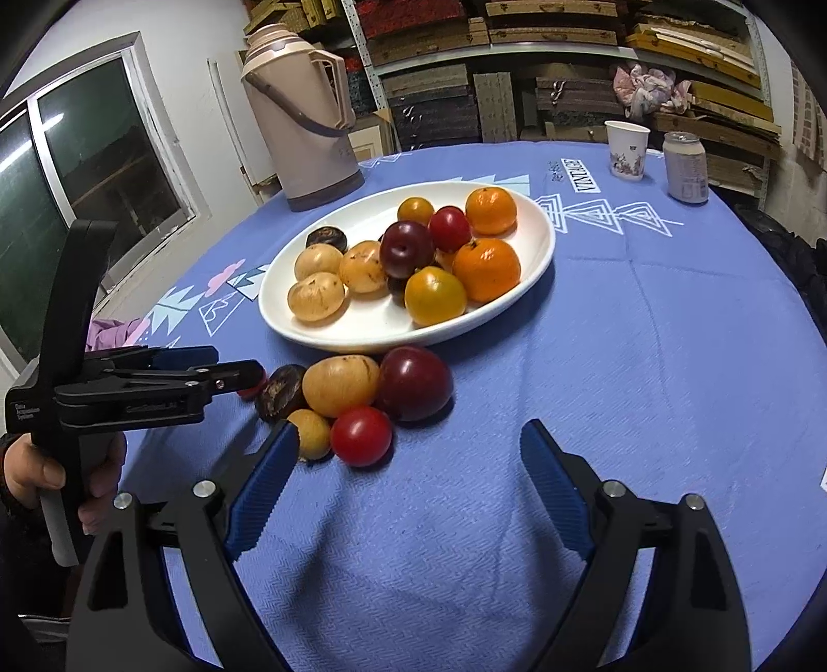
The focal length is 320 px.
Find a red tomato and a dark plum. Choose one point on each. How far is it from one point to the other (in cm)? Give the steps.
Red tomato: pixel (361, 436), depth ≈ 14.6 cm
Dark plum: pixel (416, 383), depth ≈ 15.3 cm
Offset across the image ≈ 3.7 cm
Depth offset = 15.3 - 14.6 = 0.7 cm
Distance = sqrt(offset across the image^2 + depth offset^2) = sqrt(3.7^2 + 0.7^2) = 3.8 cm
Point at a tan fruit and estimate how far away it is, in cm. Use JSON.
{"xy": [341, 385], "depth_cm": 15.8}
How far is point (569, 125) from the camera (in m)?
0.964
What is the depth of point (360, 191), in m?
0.523
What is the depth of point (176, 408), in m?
0.123
